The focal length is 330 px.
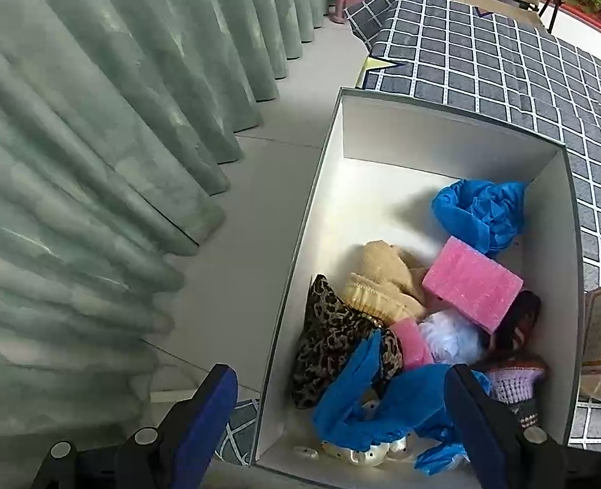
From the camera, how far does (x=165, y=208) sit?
0.757m

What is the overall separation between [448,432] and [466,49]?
1.647ft

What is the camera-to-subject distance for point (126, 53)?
0.483m

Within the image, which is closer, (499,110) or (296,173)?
(499,110)

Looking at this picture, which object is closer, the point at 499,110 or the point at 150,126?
the point at 499,110

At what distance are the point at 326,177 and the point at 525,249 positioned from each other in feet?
0.668

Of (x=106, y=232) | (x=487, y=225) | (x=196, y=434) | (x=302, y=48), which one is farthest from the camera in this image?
(x=302, y=48)

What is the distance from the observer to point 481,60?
0.375 metres

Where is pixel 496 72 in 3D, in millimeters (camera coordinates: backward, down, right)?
(-365, -262, 270)

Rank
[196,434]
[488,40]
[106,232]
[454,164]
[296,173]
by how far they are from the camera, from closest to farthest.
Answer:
[196,434]
[454,164]
[488,40]
[106,232]
[296,173]

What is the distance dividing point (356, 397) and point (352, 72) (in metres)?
1.249

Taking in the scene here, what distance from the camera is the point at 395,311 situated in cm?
23.8

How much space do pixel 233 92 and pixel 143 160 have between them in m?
0.437

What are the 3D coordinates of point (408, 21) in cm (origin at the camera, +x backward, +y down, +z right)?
(-42.0, -36.9, 15.9)

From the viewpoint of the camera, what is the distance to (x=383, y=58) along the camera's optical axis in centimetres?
39.3

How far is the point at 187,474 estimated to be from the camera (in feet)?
0.207

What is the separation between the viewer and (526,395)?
0.163m

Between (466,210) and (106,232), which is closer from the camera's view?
(466,210)

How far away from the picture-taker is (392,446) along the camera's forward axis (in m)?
0.184

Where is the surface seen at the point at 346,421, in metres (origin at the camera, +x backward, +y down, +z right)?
(-0.174, 0.106, 0.026)

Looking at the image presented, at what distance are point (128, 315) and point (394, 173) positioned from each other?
2.388 ft

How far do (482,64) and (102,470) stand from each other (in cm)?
54.9

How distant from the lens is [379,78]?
378mm
